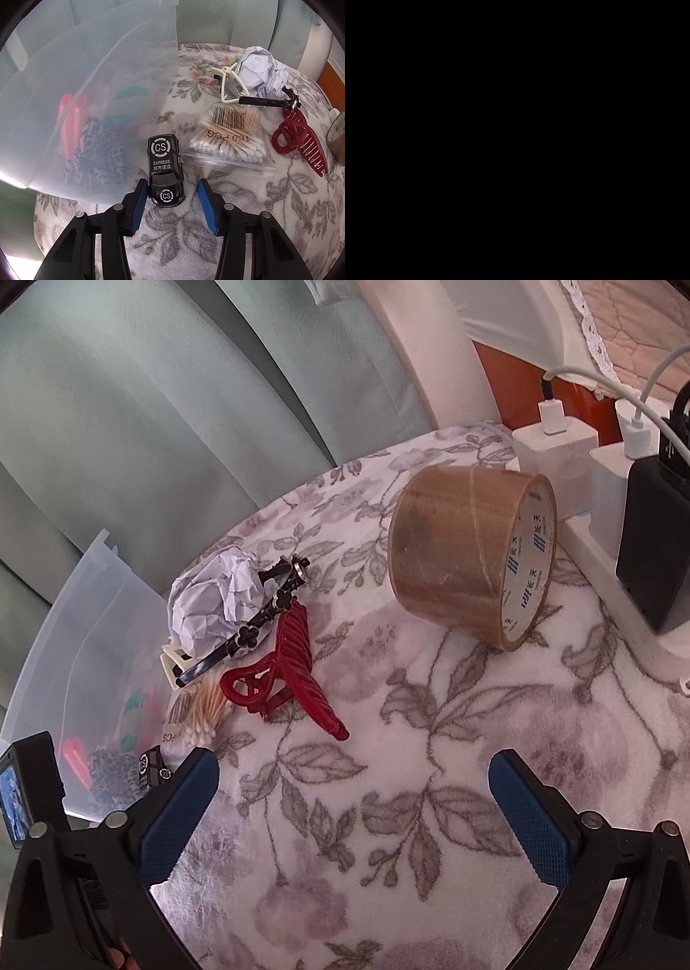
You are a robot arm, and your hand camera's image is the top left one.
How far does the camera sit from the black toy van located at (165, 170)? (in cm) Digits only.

11.6

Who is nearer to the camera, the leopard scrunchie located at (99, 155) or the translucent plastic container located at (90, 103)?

translucent plastic container

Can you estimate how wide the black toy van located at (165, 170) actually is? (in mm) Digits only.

31

